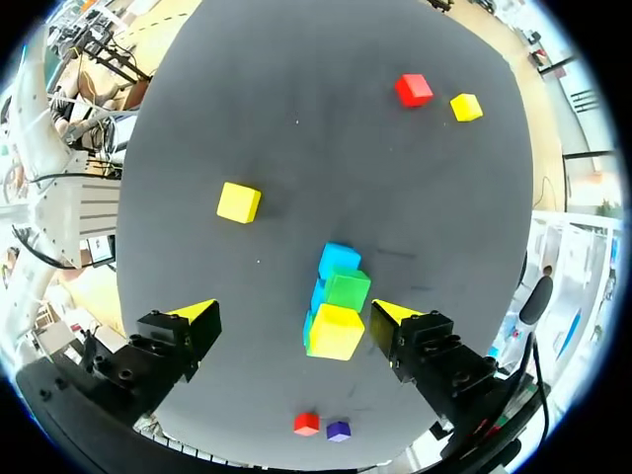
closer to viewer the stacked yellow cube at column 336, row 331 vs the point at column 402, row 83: stacked yellow cube at column 336, row 331
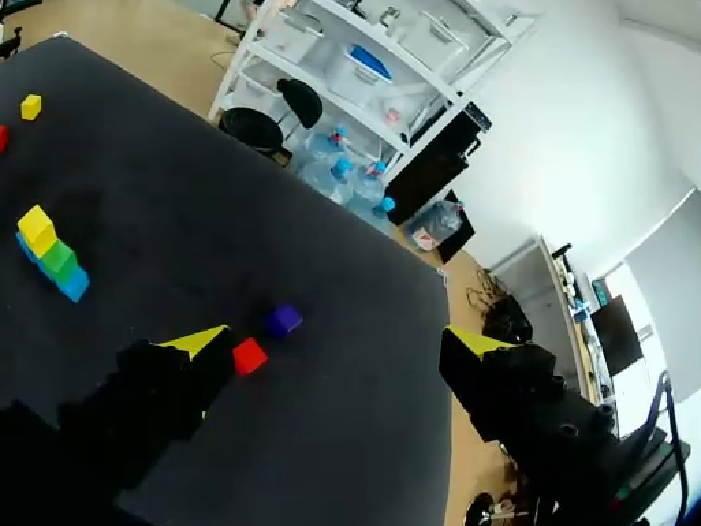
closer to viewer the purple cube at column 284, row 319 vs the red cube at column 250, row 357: red cube
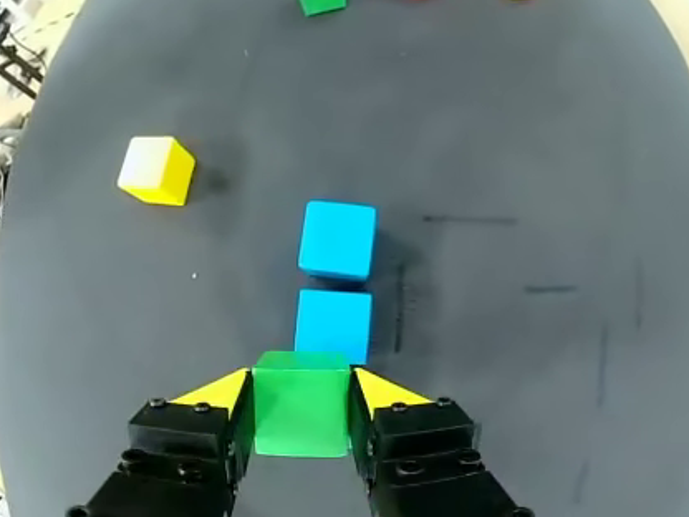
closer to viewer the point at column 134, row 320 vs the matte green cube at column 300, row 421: matte green cube at column 300, row 421
